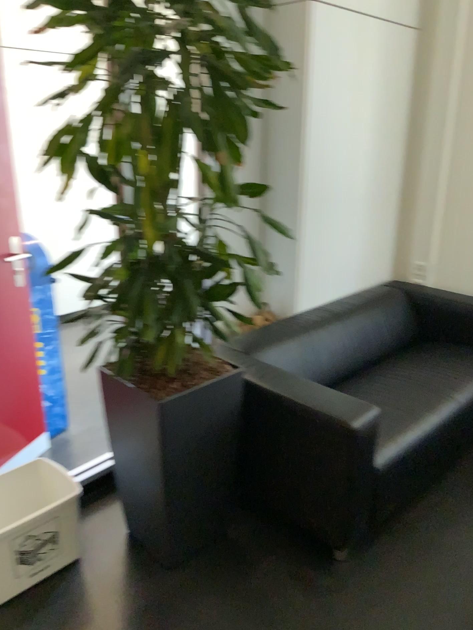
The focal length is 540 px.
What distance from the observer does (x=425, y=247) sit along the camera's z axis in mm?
3395

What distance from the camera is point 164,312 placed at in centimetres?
168

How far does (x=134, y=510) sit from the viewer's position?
2.18 meters

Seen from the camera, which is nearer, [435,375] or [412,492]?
[412,492]

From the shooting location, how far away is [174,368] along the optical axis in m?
1.90

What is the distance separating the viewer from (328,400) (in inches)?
78.2

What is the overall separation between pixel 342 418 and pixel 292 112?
152 cm

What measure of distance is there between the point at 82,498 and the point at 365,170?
225 cm

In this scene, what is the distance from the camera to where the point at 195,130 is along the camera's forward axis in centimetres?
145

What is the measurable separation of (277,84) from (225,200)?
47.6 inches

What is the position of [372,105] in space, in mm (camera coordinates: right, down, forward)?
(748, -1151, 2921)

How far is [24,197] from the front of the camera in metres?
3.96

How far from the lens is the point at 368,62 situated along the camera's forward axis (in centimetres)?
280

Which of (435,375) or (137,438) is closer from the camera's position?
(137,438)

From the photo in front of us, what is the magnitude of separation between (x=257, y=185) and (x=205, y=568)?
143 cm

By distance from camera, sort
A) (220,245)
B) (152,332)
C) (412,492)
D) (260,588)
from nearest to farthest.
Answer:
(220,245), (152,332), (260,588), (412,492)

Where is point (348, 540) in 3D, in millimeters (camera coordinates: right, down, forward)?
(416, 843, 2012)

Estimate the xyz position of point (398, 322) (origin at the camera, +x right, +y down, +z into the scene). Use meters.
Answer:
(0.93, 0.05, 3.10)

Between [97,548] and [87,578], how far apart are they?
148mm

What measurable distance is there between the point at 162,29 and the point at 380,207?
6.64 ft

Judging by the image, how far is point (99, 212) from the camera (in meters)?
1.66

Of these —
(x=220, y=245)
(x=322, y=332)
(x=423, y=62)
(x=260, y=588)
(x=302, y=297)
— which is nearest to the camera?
(x=220, y=245)

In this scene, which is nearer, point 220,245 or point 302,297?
point 220,245
